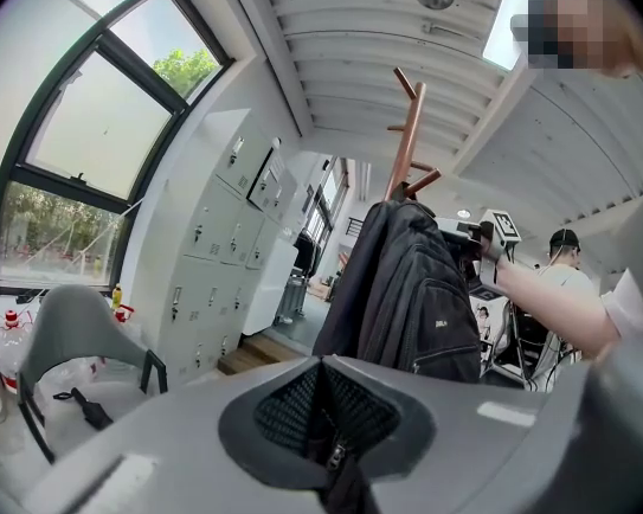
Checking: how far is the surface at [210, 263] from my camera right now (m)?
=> Approximately 0.994 meters
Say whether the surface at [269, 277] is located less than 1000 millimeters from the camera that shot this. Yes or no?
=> No
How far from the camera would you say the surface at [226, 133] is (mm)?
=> Approximately 829 millimeters
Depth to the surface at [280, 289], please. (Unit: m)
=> Approximately 2.012 meters
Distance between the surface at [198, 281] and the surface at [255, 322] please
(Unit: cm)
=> Approximately 91.7 centimeters
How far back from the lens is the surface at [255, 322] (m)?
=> Approximately 1.683 meters
